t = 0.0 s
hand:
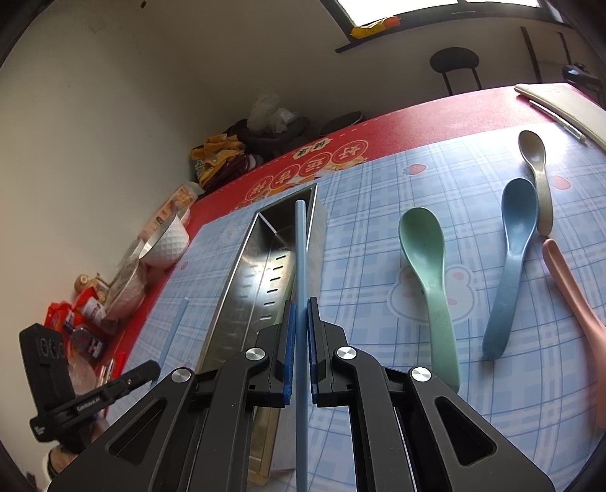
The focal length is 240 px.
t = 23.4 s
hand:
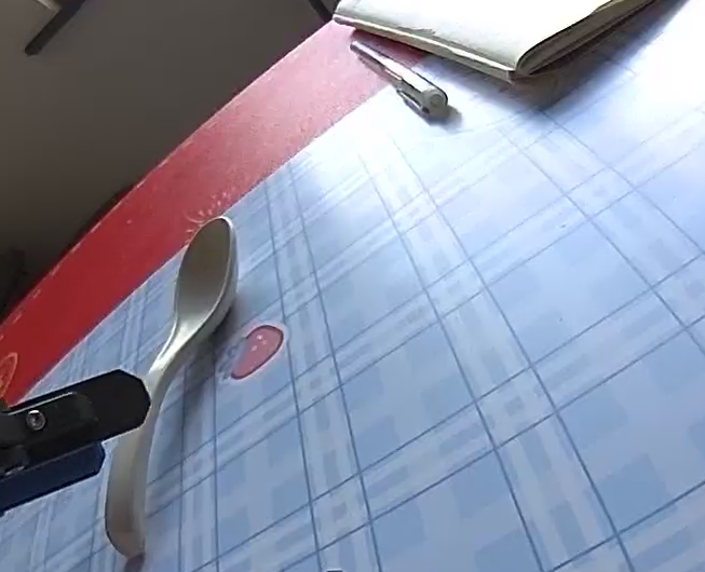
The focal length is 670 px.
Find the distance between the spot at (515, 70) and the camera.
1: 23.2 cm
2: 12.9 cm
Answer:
1
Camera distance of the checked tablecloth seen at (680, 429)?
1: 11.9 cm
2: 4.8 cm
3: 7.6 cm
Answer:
1
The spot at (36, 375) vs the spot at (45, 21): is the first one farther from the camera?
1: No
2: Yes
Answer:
1
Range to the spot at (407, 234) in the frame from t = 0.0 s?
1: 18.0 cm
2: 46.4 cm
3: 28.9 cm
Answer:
1
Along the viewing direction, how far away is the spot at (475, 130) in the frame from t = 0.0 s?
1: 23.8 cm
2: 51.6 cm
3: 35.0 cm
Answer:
1
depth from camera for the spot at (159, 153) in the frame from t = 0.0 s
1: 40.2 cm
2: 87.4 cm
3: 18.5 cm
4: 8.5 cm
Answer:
2
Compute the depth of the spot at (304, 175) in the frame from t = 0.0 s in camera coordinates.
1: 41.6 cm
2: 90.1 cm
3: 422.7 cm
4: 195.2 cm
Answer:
1
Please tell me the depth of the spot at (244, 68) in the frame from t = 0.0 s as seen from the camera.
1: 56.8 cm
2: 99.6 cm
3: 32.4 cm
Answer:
2
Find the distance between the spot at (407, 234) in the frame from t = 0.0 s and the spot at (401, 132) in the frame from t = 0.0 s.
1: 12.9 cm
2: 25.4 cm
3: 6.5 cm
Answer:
2
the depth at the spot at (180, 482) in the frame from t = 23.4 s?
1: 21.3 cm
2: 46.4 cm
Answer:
1
